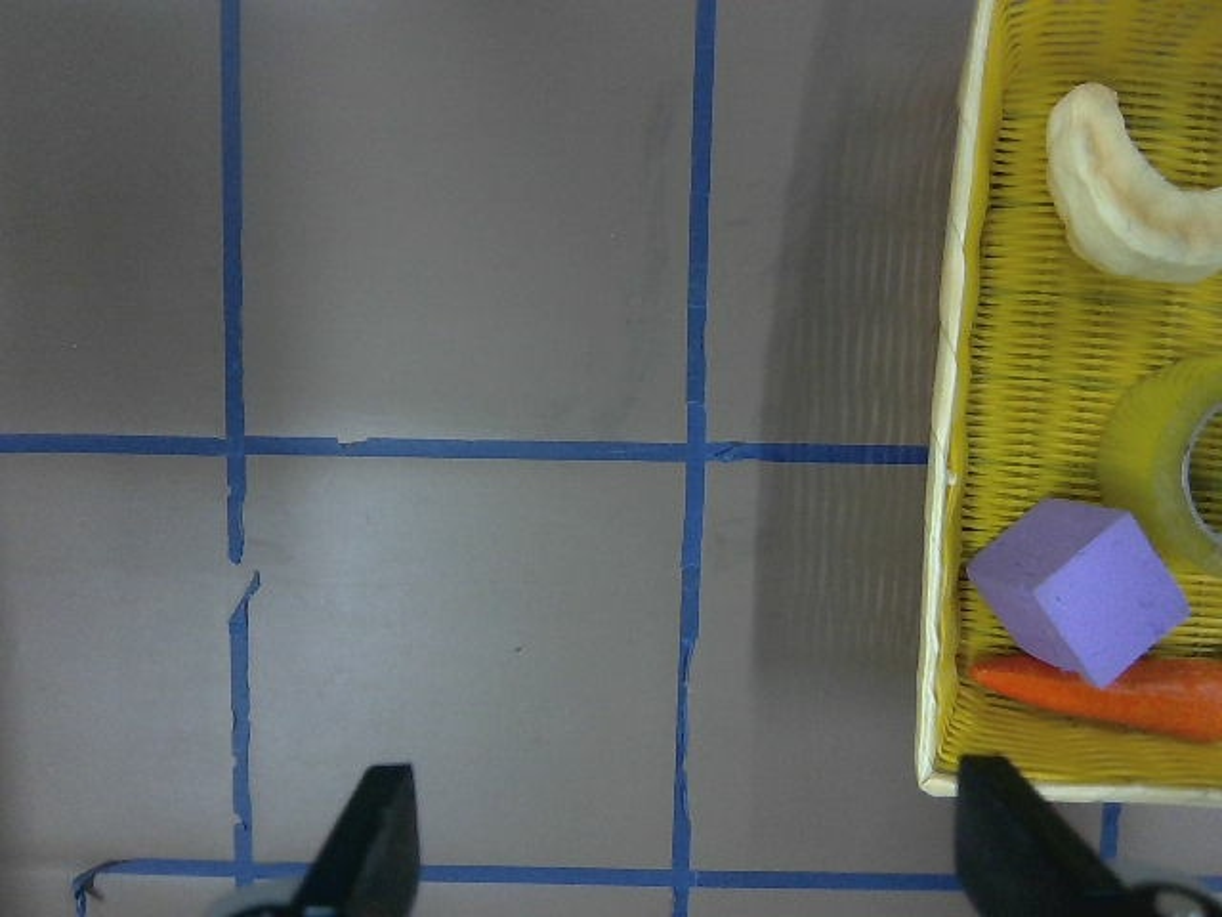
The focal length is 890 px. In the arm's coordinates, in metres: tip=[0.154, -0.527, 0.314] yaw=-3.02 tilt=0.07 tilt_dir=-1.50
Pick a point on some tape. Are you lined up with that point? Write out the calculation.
Tape: at (1159, 419)
Going straight down, the gripper lands at: (640, 550)
Offset right in the picture: about 0.249 m
Offset up in the picture: about 0.063 m
Picture right, in the arm's axes = (cos(yaw), sin(yaw)) = (cos(-3.02), sin(-3.02)) = (-0.993, -0.121)
Picture up, in the arm's axes = (-sin(yaw), cos(yaw)) = (0.121, -0.993)
Move = offset right * picture right + offset up * picture up = 0.249 * (-0.993, -0.121) + 0.063 * (0.121, -0.993) = (-0.240, -0.093) m
Target = tip + move = (0.154, -0.527) + (-0.240, -0.093) = (-0.086, -0.620) m
Length of the move = sqrt((-0.240)^2 + (-0.093)^2) = 0.257 m
Lined up (within 0.02 m)? 0.257 >= 0.02, so no
